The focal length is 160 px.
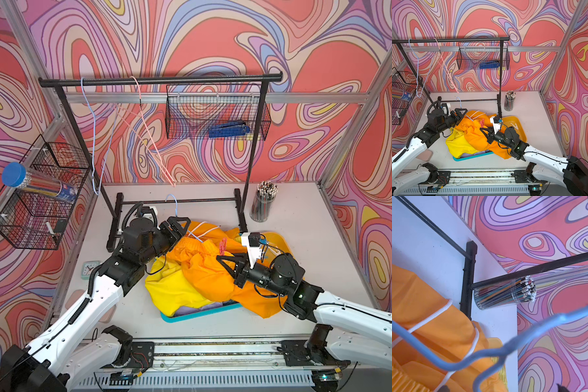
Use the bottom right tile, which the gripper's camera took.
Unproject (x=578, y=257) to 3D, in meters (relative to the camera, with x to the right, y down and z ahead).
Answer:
(0.189, -0.071, 0.329)

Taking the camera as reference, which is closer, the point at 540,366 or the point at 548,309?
the point at 540,366

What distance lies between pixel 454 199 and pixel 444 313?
420 mm

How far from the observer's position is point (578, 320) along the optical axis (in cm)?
71.0

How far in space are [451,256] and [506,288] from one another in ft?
0.581

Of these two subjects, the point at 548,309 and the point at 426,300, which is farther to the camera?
the point at 548,309

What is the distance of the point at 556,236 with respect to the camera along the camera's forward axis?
62.9 centimetres

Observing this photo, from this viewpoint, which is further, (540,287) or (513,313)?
(540,287)

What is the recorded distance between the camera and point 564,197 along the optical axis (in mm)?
499

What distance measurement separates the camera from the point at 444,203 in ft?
1.577

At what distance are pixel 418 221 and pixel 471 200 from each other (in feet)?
0.704

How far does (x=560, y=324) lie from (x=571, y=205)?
478 millimetres

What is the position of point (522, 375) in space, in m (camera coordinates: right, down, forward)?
(0.161, 0.378, 0.754)

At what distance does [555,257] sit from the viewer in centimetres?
73.3

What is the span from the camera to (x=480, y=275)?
57.4cm

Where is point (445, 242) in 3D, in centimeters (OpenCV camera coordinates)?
(-11.9, -12.8, 45.1)

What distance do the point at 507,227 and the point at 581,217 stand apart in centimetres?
26.2

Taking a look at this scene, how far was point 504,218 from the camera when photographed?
57.6 centimetres

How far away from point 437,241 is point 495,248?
0.319 m

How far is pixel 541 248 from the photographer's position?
2.250 ft

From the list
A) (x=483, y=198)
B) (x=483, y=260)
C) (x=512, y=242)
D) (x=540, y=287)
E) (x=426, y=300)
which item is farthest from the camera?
(x=540, y=287)

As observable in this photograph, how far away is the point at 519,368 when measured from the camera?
773 mm

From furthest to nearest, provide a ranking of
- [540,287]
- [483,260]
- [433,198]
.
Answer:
[540,287] > [483,260] > [433,198]
